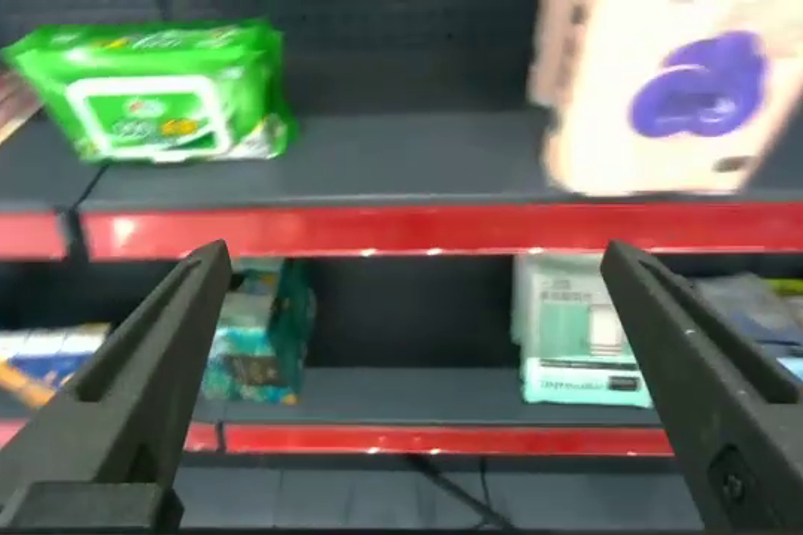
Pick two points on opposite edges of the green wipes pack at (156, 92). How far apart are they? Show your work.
Real size: about 18.6 cm
Edge pixels: (40, 95), (280, 90)
Size in pixels = sqrt((280 - 40)^2 + (95 - 90)^2) = 240 px
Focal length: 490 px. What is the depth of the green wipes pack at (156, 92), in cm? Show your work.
Depth = focal length * real size / size in pixels = 490 * 18.6 / 240 = 38.0 cm
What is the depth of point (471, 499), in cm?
92.9
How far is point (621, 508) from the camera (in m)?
0.923
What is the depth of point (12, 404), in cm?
69.9
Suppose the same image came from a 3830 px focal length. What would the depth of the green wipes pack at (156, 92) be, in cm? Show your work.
Depth = focal length * real size / size in pixels = 3830 * 18.6 / 240 = 296.8 cm
